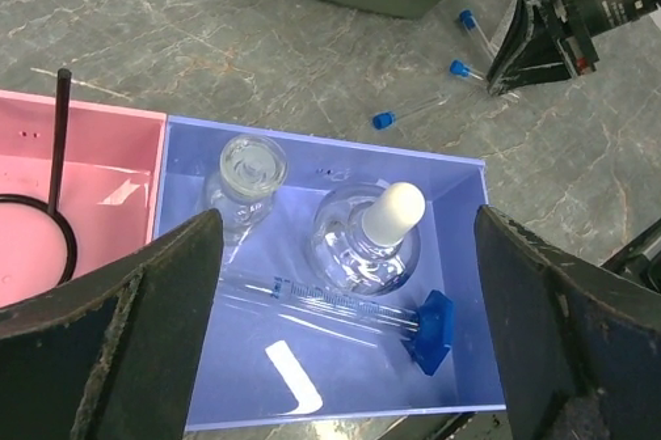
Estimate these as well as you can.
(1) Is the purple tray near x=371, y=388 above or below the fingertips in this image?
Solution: below
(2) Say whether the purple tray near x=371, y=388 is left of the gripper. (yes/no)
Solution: no
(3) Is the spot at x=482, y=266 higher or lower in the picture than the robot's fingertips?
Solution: lower
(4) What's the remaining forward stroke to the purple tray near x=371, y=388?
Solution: around 1.9 centimeters
